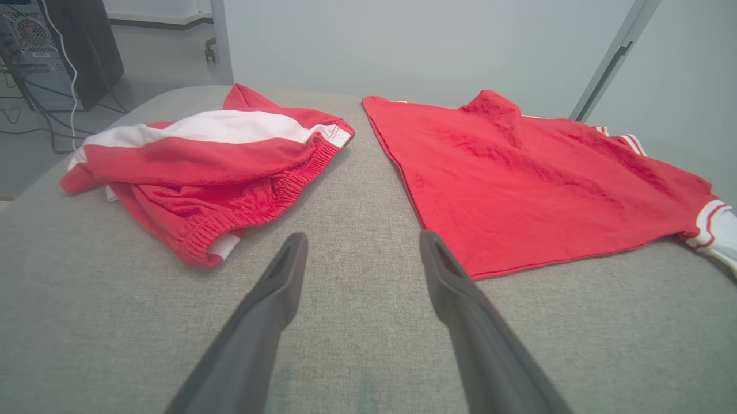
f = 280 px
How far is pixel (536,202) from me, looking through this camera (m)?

Its depth is about 0.274 m.

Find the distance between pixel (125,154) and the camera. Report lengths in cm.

Pixel (125,154) sits about 21.5 cm away.

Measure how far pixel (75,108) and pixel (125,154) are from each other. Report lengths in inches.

50.0 in

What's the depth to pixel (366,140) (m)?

About 0.330 m.

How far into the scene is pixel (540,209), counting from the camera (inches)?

10.6 in or so.

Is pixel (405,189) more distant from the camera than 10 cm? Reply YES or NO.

YES.

